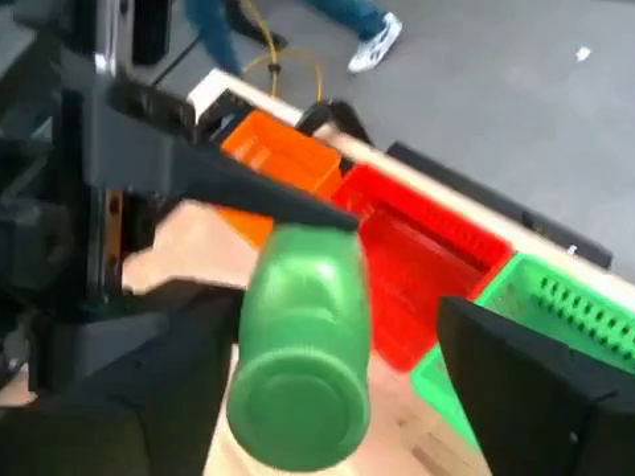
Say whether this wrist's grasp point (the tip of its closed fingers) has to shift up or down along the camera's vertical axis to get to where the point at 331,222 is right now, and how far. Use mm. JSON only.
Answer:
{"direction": "up", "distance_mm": 23}

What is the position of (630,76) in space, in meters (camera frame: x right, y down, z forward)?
(0.935, -0.485, 1.306)

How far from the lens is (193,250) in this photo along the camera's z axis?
1.629 feet

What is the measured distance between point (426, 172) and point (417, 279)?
20.40 inches

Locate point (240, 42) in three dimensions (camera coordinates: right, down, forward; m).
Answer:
(-0.447, -1.122, 2.441)

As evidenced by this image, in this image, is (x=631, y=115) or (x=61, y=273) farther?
(x=631, y=115)

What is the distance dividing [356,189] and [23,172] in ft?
0.948

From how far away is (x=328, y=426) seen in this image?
7.2 centimetres

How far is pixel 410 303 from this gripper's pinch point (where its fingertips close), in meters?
0.253

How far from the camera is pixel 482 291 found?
10.96 inches

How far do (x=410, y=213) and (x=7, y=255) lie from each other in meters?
0.303

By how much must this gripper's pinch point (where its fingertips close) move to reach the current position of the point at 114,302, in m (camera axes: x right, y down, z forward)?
(-0.074, 0.003, 0.029)

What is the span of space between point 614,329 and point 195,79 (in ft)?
8.319

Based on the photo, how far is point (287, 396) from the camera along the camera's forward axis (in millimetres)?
71

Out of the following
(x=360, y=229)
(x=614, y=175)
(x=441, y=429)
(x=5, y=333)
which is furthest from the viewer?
(x=614, y=175)

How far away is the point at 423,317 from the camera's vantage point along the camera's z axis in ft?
1.113

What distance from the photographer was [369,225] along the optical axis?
402 millimetres

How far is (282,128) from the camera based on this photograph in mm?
442

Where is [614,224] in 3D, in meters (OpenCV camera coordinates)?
(0.759, -0.035, 1.116)

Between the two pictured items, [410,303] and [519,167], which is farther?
[519,167]

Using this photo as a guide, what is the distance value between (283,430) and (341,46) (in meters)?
2.153

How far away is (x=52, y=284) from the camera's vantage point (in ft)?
0.408

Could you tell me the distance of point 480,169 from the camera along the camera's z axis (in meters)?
1.363

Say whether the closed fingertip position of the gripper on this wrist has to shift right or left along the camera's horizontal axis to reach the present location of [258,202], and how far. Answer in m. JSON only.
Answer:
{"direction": "left", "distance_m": 0.024}

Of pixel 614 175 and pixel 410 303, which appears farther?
pixel 614 175

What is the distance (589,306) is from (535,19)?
1684 millimetres

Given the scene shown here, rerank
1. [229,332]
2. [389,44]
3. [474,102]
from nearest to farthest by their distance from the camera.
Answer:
[229,332]
[474,102]
[389,44]
